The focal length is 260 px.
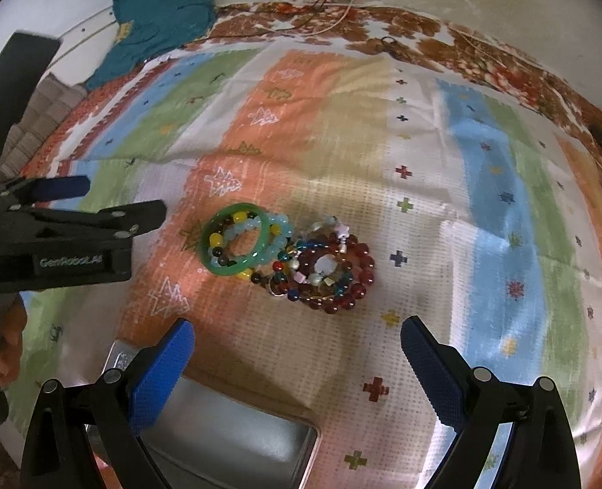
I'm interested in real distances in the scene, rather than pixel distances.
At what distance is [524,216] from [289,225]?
0.29 m

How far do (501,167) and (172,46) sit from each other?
867 mm

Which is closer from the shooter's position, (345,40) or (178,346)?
(178,346)

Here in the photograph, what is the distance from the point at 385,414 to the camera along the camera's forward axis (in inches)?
6.28

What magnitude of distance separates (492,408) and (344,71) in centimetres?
50.5

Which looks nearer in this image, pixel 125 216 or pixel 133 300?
pixel 125 216

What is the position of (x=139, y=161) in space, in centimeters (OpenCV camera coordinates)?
(-21.2, -11.1, 28.3)

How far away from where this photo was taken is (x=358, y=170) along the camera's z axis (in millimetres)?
275

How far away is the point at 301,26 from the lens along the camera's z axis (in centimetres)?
52.8

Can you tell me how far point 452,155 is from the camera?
0.29m

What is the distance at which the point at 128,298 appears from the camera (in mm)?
207

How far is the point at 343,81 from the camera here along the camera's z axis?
1.241ft

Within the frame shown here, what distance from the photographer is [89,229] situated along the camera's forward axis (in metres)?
0.08

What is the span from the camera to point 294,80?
38.1 cm

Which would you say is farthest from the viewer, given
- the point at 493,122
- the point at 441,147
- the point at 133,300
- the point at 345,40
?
the point at 345,40

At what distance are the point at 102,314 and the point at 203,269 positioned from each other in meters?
0.12

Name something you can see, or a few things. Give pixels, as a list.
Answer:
- green bangle (207,245)
- grey metal tin (235,440)

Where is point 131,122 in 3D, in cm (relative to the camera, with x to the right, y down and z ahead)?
(-30.7, -22.5, 36.4)
